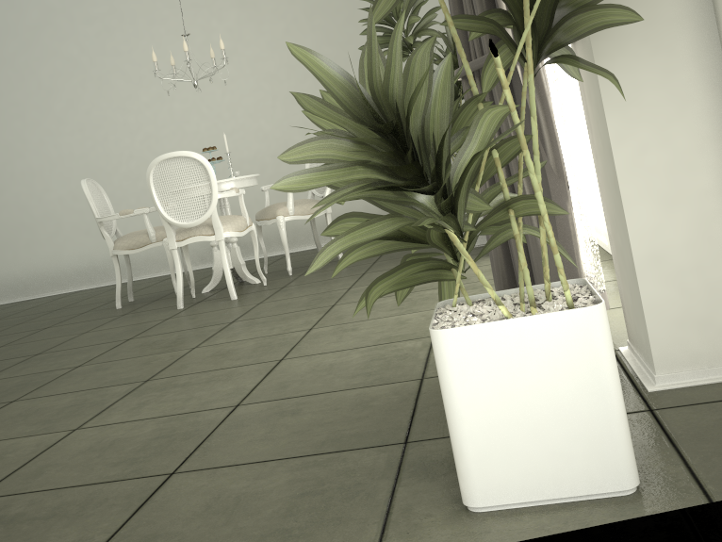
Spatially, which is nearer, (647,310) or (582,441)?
(582,441)

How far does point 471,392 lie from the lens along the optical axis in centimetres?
161

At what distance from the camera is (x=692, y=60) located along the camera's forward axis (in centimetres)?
205

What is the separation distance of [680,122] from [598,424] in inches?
35.2

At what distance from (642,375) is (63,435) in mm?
1853

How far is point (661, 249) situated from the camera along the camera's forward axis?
213 cm

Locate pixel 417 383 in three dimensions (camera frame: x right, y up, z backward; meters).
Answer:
(0.17, -0.34, -2.65)

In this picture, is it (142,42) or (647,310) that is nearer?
(647,310)

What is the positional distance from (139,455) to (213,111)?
6.77m

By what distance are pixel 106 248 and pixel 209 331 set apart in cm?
510

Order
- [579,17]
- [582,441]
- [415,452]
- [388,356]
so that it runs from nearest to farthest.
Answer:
[582,441] → [579,17] → [415,452] → [388,356]

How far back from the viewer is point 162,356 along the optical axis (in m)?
3.99

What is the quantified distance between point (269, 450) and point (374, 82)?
1.15 metres

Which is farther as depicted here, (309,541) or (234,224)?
(234,224)

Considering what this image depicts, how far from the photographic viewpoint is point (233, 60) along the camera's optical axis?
8.65 metres

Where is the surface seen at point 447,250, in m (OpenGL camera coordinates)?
(0.19, 0.05, -1.81)

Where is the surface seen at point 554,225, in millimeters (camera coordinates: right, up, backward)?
(572, 135, -2484)

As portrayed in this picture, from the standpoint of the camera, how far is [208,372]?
341 cm

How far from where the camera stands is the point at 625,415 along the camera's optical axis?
1.59 metres

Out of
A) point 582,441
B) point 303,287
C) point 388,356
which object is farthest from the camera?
point 303,287

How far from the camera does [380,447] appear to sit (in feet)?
6.96

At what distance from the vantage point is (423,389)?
2.56 m

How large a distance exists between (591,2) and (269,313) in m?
3.21
